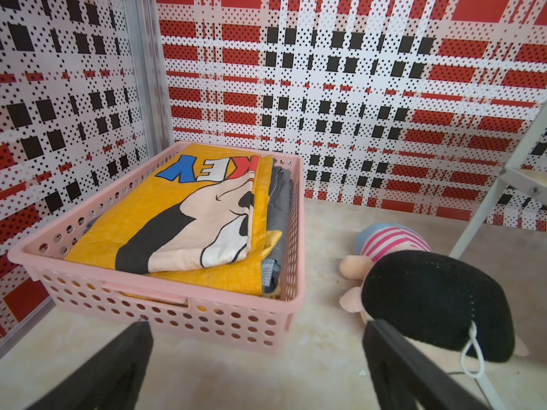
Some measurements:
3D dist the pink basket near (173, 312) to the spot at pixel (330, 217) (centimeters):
31.4
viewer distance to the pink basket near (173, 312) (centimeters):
20.7
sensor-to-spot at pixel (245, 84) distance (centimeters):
43.6
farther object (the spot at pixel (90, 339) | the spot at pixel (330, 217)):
spot at pixel (330, 217)
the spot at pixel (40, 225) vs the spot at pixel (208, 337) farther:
spot at pixel (40, 225)
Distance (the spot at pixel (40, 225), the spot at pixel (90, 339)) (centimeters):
16.0
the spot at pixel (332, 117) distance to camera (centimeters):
45.7
